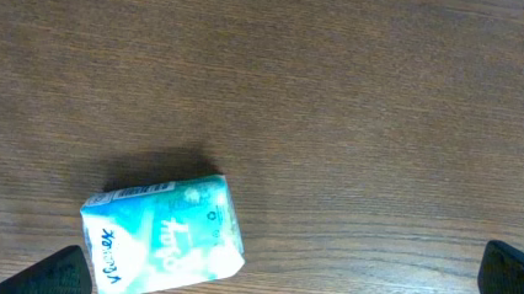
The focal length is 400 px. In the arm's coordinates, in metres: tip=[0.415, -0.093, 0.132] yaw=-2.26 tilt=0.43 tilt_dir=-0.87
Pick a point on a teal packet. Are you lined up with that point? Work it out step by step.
Teal packet: pixel (161, 233)
Going straight down, the gripper lands at: (266, 174)
Offset right in the image ≈ -0.054 m
Offset up in the image ≈ -0.025 m
Image right, in the arm's axes = (cos(yaw), sin(yaw)) = (cos(-2.26), sin(-2.26)) = (-0.636, -0.772)
Image up, in the arm's axes = (-sin(yaw), cos(yaw)) = (0.772, -0.636)
Move = offset right × image right + offset up × image up = -0.054 × (-0.636, -0.772) + (-0.025) × (0.772, -0.636) = (0.015, 0.058) m
Goal = tip + move = (0.415, -0.093) + (0.015, 0.058) = (0.430, -0.035) m
Distance to move = √(0.015² + 0.058²) = 0.060 m
Lined up (within 0.02 m)? 0.060 ≥ 0.02, so no
